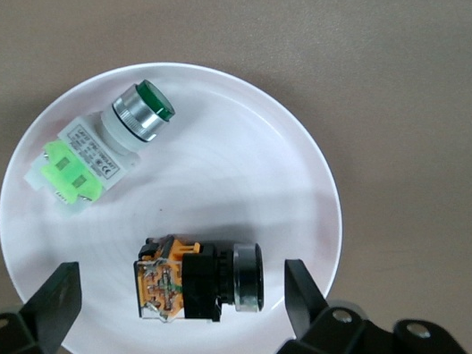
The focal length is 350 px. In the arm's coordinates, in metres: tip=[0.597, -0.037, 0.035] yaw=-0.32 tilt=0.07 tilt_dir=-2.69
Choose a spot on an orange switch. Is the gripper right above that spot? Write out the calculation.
Orange switch: pixel (196, 276)
Going straight down, the gripper lands at: (187, 240)
Error right in the image ~ 0.005 m
Error up in the image ~ -0.012 m
Image right, in the arm's axes = (cos(yaw), sin(yaw)) = (cos(-0.32), sin(-0.32)) = (0.949, -0.315)
Image up, in the arm's axes = (-sin(yaw), cos(yaw)) = (0.315, 0.949)
Move = error right * image right + error up * image up = 0.005 * (0.949, -0.315) + (-0.012) * (0.315, 0.949) = (0.001, -0.013) m
New position = tip + move = (0.597, -0.037) + (0.001, -0.013) = (0.598, -0.050) m
Distance to move = sqrt(0.001**2 + (-0.013)**2) = 0.013 m
Lined up (within 0.02 m)? 0.013 < 0.02, so yes
